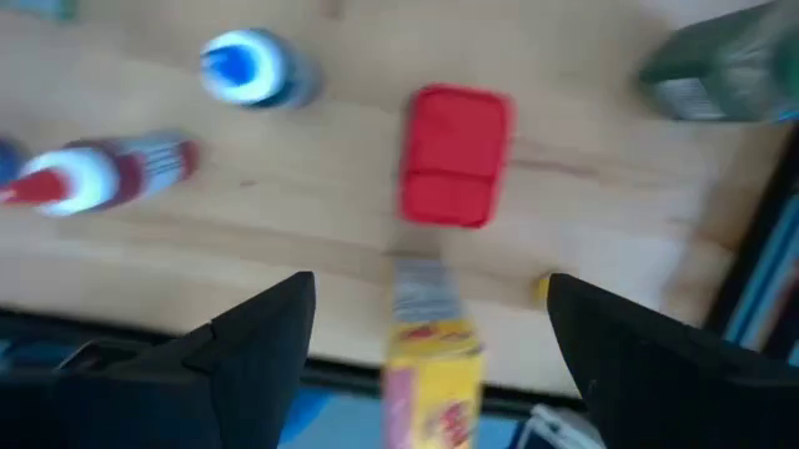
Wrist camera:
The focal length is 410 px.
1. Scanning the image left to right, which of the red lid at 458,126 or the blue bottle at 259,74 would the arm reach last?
The red lid
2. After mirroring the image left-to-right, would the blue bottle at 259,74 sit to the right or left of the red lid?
Right
